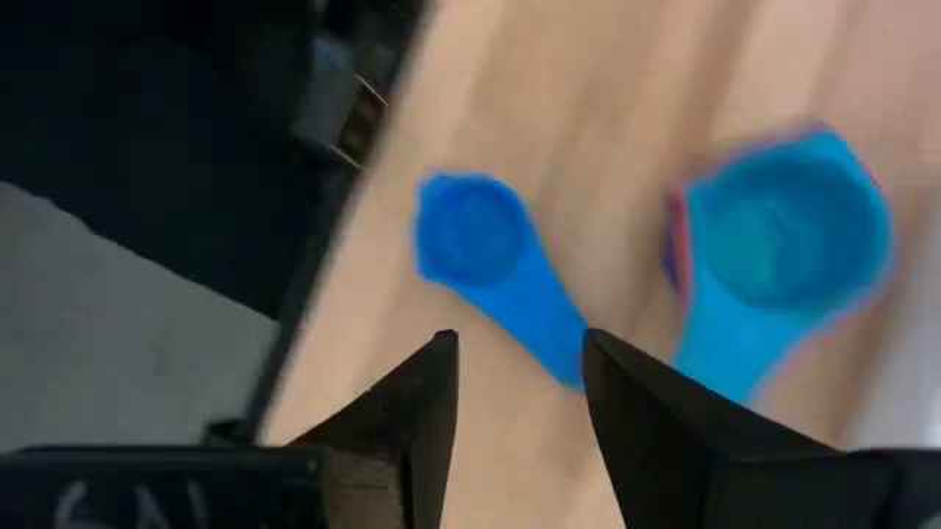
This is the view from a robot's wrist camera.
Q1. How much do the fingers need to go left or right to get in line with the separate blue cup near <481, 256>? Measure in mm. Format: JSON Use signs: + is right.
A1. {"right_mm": -6}

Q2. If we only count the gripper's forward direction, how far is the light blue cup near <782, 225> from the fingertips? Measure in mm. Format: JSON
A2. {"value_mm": 120}

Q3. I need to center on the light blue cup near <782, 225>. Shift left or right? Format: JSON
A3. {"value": "right"}

